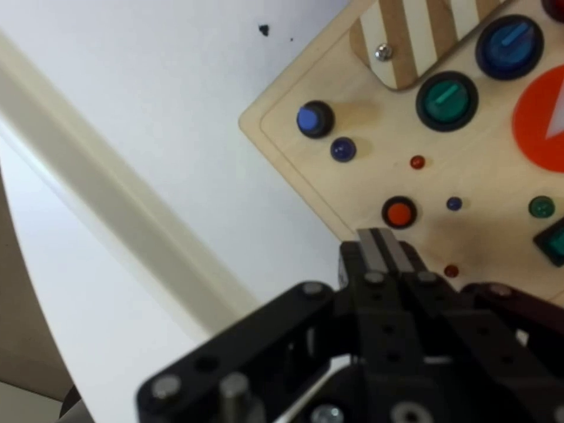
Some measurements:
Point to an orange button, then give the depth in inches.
(399, 212), 7.1 inches

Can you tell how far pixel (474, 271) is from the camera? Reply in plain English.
It's about 7.0 inches away.

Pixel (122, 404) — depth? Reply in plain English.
Around 11.5 inches.

